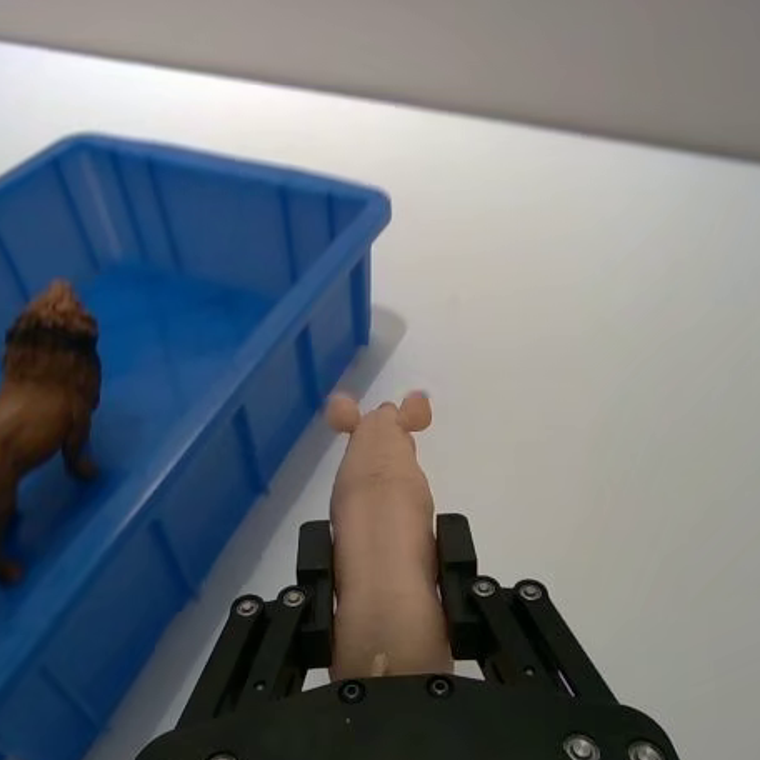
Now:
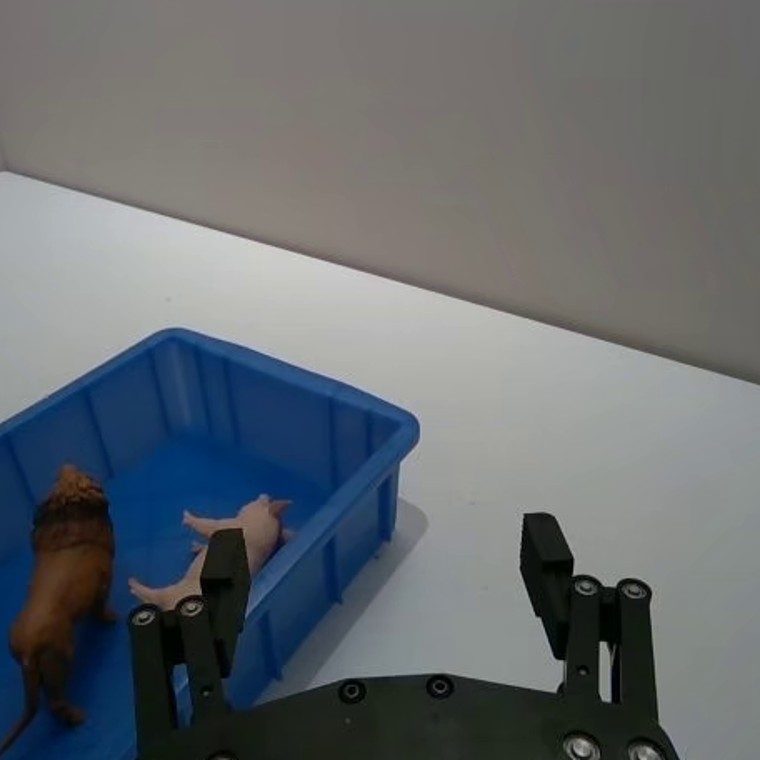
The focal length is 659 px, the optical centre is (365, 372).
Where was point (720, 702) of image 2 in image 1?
[739, 457]
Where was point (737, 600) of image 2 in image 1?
[743, 362]
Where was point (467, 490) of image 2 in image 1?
[444, 289]
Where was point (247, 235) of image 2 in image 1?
[155, 63]
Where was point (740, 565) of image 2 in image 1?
[742, 329]
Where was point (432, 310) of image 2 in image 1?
[378, 120]
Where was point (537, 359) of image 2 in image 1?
[500, 156]
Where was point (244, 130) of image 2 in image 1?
out of view
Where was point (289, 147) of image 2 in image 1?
out of view
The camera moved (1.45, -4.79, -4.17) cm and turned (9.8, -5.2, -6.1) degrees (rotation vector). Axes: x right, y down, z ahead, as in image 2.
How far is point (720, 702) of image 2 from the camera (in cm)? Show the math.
In image 1: (739, 457)
Lens distortion: small
Corrected for the turn = (739, 457) rotated by (-9.8, 5.2, 6.1) degrees = (823, 632)
Shift in x = 823 - 720 = 103 px
Pixels from centre = 823 - 365 = 458 px
Depth = (focal length × move right - pixels from centre × move ahead) / shift = (659 × 1.45 - 458 × (-4.17)) / 103 = (955.55 - (-1909.86)) / 103 = 2865.41 / 103 = 27.8 cm
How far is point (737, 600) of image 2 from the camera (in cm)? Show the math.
In image 1: (743, 362)
Lens distortion: small
Corrected for the turn = (743, 362) rotated by (-9.8, 5.2, 6.1) degrees = (828, 525)
Shift in x = 828 - 737 = 91 px
Pixels from centre = 828 - 365 = 463 px
Depth = (focal length × move right - pixels from centre × move ahead) / shift = (659 × 1.45 - 463 × (-4.17)) / 91 = (955.55 - (-1930.71)) / 91 = 2886.26 / 91 = 31.7 cm
